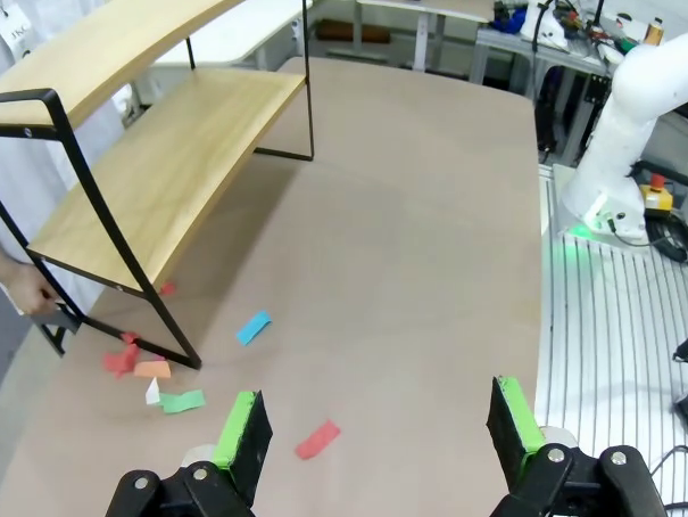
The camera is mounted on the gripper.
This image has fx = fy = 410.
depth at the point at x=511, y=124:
31.0in
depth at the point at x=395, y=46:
120.7in
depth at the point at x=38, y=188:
21.1in
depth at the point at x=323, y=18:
118.0in
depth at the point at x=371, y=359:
18.5in
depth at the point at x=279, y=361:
18.4in
